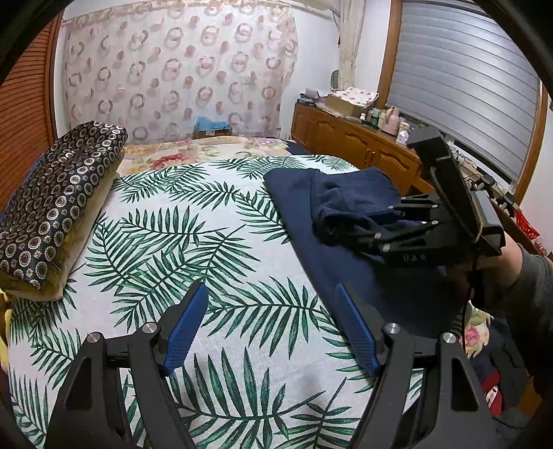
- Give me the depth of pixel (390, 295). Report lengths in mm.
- 191 millimetres
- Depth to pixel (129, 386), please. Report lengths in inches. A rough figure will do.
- 4 inches
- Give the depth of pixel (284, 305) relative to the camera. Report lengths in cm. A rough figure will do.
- 18 centimetres
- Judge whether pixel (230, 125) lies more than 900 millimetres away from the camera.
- yes
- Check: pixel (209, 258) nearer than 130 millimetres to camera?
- no
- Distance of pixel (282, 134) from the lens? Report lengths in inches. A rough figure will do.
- 84 inches
